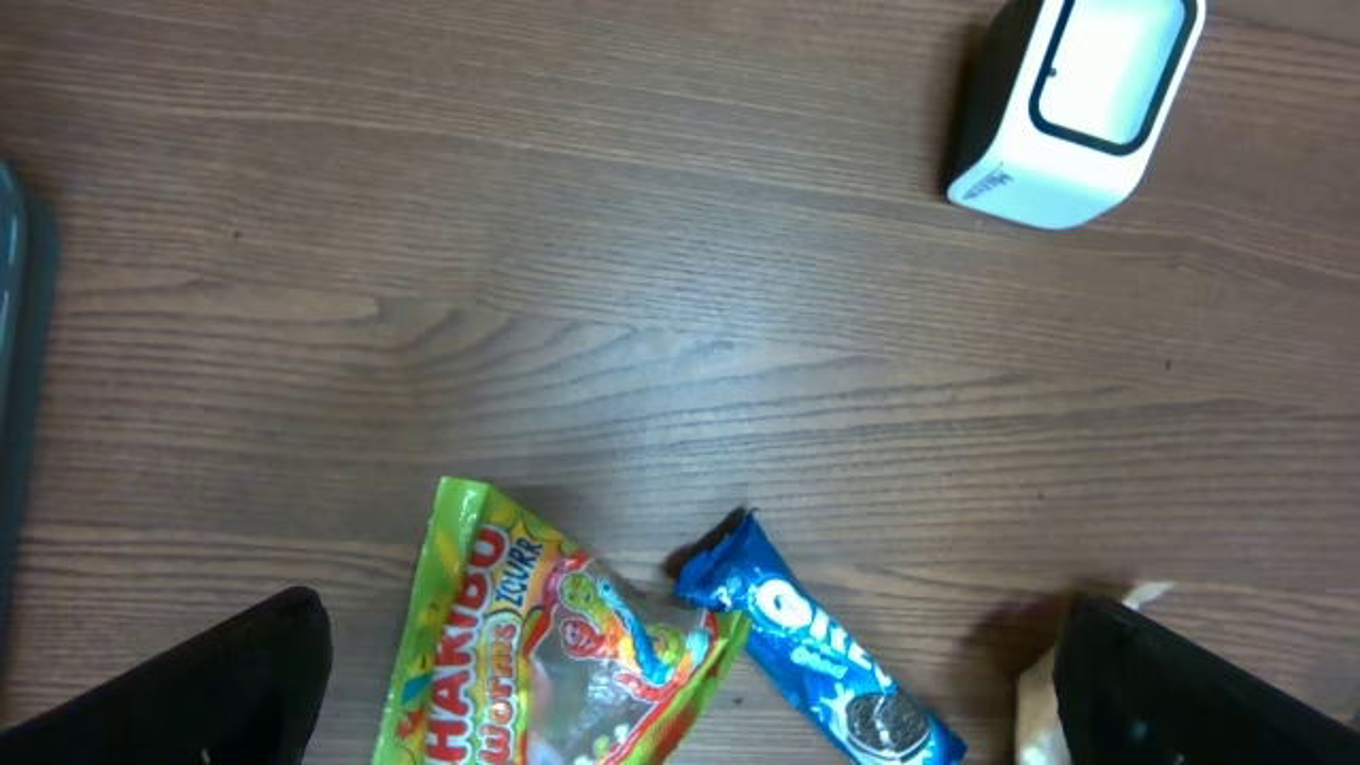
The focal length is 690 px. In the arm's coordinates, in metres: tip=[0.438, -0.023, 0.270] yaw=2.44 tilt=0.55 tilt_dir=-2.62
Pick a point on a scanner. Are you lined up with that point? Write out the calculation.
Scanner: at (1074, 107)
Going straight down, the gripper lands at: (572, 480)
Offset right in the picture: about 0.245 m
Offset up in the picture: about 0.194 m
Picture right, in the arm's axes = (cos(yaw), sin(yaw)) = (cos(2.44), sin(2.44)) = (-0.764, 0.645)
Picture up, in the arm's axes = (-sin(yaw), cos(yaw)) = (-0.645, -0.764)
Move = offset right * picture right + offset up * picture up = 0.245 * (-0.764, 0.645) + 0.194 * (-0.645, -0.764) = (-0.312, 0.010) m
Goal = tip + move = (0.438, -0.023) + (-0.312, 0.010) = (0.126, -0.013) m
Length of the move = sqrt((-0.312)^2 + 0.010^2) = 0.312 m
Lined up (within 0.02 m)? 0.312 >= 0.02, so no
